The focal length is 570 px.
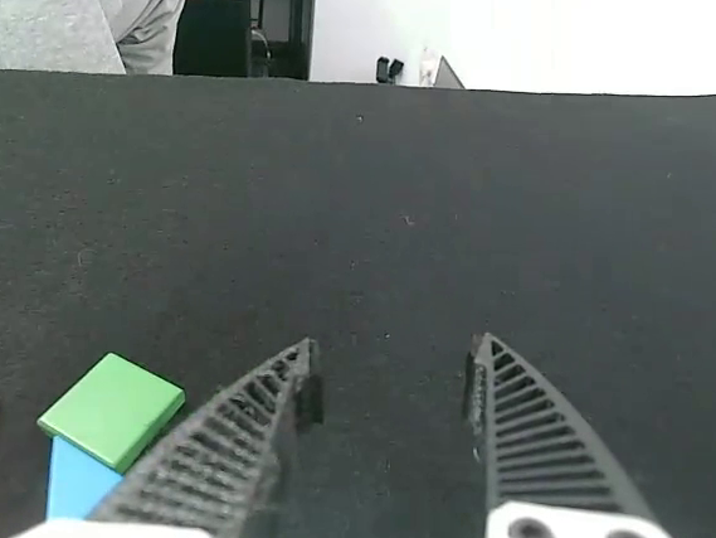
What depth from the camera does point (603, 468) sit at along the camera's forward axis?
91 mm

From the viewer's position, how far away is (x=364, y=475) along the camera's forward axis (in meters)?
0.193

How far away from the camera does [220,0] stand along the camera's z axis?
1.003 meters

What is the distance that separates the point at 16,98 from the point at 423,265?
25.3 cm

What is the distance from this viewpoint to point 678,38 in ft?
1.748

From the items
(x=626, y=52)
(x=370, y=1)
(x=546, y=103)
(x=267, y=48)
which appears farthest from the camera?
(x=267, y=48)

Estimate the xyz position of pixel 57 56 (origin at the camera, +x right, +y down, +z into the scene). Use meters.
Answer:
(-0.244, -0.172, 0.465)

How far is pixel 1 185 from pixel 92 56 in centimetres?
25.2

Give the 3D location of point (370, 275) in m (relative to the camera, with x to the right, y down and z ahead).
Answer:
(0.006, 0.003, 0.255)

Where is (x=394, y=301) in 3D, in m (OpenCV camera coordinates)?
(0.016, 0.014, 0.245)

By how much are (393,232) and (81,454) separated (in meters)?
0.159

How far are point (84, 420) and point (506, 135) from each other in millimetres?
270

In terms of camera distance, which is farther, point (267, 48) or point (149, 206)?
point (267, 48)

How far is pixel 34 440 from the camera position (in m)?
0.193

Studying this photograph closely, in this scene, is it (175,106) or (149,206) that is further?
(175,106)

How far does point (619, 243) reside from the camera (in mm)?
283

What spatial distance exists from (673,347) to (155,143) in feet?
0.891

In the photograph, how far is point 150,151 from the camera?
303 mm

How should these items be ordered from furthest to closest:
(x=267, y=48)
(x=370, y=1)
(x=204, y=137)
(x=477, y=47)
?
(x=267, y=48), (x=370, y=1), (x=477, y=47), (x=204, y=137)

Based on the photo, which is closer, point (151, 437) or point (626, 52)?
point (151, 437)

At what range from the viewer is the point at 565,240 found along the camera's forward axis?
282mm

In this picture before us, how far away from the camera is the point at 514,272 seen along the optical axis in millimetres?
263

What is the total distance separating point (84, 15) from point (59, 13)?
0.019m
